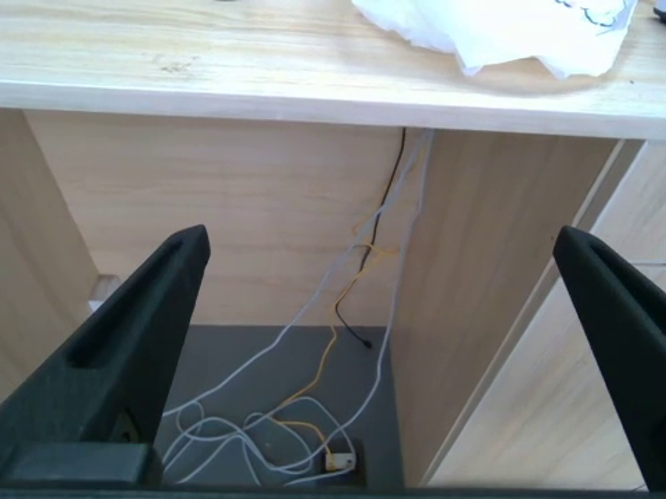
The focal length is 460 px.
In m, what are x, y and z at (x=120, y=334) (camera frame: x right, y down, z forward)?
(-0.042, 0.017, 0.093)

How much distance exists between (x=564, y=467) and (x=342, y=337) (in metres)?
0.62

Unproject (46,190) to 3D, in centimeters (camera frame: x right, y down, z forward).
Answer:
(-55.4, -11.4, 92.7)

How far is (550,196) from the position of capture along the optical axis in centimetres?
44.9

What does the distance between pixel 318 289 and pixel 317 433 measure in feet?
1.14

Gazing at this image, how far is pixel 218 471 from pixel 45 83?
0.98 metres

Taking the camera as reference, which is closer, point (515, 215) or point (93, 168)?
point (515, 215)

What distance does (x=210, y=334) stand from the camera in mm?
1273

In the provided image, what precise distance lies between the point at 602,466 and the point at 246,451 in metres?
0.74

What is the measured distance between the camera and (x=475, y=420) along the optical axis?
26.13 inches

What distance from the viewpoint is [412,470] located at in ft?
3.22

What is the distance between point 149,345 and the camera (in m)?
0.09

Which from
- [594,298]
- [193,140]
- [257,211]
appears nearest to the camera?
[594,298]

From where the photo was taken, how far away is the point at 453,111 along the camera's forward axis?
297 mm

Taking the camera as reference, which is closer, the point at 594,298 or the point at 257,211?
the point at 594,298

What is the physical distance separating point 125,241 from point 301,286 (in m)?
0.42

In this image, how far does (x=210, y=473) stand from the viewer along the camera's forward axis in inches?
41.43

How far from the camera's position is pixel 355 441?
1.10 meters

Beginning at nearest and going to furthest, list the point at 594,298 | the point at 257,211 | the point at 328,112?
1. the point at 594,298
2. the point at 328,112
3. the point at 257,211

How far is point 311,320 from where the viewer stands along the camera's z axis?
4.216 ft

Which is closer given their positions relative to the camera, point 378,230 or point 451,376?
point 451,376

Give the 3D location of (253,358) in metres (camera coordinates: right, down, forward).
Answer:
(-0.207, 0.285, 1.225)

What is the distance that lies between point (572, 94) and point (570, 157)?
113 millimetres
